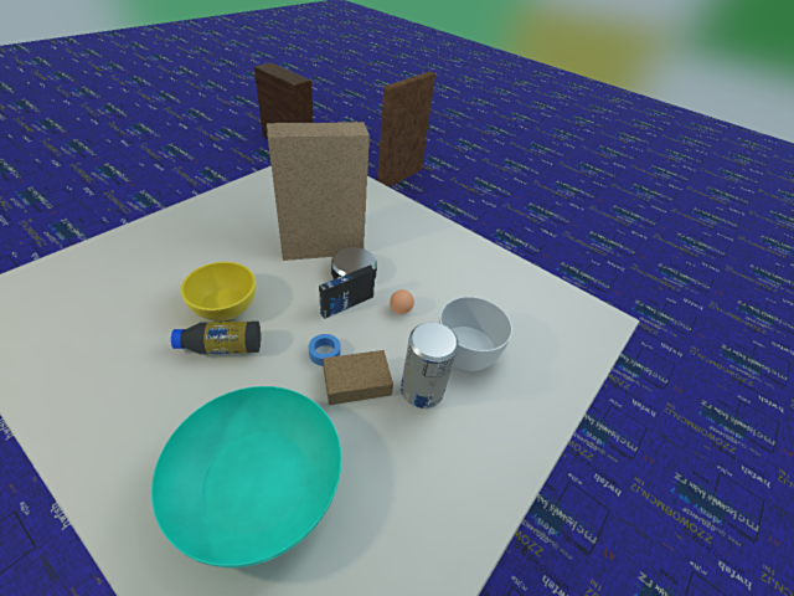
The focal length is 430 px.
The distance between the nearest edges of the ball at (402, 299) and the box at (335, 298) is 3.5cm.
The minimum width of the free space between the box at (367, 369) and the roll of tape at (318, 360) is 0.6cm.
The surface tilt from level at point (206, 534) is 28 degrees.
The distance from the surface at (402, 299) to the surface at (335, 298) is 11.2cm.
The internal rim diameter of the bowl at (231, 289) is 10.6cm.
